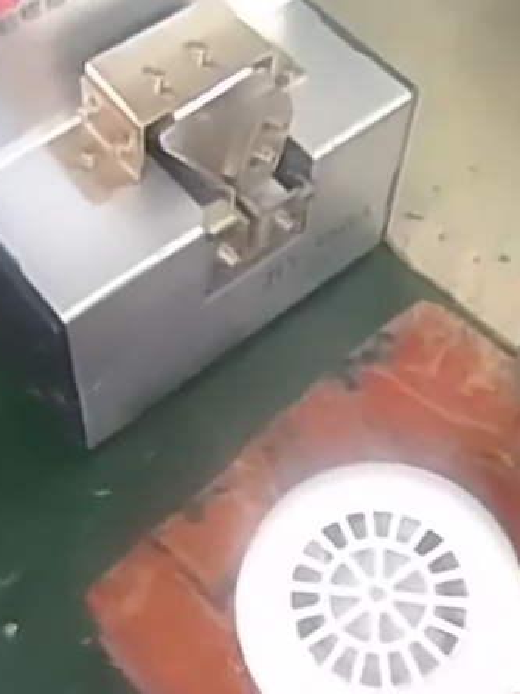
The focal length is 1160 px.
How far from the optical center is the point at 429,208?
0.402 metres

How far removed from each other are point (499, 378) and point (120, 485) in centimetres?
11.5

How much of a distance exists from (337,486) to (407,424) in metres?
0.071

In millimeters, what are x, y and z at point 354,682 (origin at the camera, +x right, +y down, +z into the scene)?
(18, 64, 229)

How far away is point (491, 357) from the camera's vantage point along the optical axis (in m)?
0.327

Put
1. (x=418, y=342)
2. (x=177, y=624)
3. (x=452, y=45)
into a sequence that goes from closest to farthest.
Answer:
1. (x=177, y=624)
2. (x=418, y=342)
3. (x=452, y=45)

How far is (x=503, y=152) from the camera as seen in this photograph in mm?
416

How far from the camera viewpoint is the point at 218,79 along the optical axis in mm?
295

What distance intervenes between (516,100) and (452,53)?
3.0 cm

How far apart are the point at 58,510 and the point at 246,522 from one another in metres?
0.071

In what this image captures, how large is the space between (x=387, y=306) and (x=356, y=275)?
0.047ft

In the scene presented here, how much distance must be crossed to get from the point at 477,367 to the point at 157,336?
0.294 ft

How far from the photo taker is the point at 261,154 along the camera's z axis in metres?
0.310

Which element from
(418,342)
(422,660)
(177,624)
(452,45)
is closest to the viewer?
(422,660)

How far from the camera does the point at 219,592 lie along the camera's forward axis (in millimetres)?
293

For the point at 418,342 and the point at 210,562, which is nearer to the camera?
the point at 210,562

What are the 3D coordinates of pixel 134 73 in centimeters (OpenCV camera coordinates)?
(-3.2, -7.0, 29.2)

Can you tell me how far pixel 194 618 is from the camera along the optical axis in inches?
11.37

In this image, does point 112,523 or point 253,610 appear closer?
point 253,610

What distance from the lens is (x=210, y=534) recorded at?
30.0cm

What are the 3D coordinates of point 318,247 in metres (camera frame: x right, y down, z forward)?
(0.018, -0.031, 0.355)

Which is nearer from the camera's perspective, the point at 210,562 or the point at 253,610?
the point at 253,610

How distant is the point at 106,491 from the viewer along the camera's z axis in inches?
13.70
